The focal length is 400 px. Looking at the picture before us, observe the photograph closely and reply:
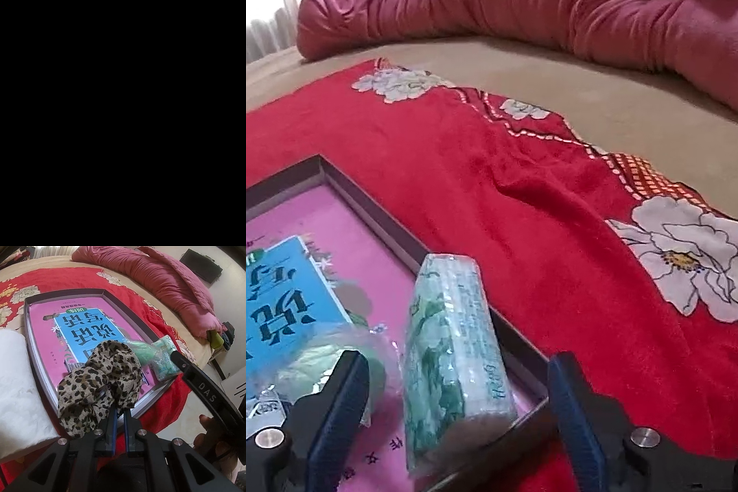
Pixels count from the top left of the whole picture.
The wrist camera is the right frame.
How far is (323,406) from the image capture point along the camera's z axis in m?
0.084

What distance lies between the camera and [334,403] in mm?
86

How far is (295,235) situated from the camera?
0.941 ft

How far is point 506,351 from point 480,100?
0.347 m

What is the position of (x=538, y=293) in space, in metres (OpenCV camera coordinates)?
(0.025, 0.025, 0.210)

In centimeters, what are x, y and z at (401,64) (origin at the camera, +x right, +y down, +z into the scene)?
(-16.9, -35.2, 70.0)

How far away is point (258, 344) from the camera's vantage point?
0.203 metres

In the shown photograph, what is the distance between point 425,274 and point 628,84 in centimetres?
41.8

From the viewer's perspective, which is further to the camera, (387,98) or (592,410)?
(387,98)

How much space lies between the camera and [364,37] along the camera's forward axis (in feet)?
2.970

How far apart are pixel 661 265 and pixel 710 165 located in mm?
136

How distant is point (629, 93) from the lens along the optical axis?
0.431m

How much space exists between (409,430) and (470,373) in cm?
3.4

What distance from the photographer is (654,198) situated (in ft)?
0.870

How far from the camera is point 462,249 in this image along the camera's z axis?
0.242m

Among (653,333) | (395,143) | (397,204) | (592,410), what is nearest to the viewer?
(592,410)

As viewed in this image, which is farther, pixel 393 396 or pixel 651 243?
pixel 651 243
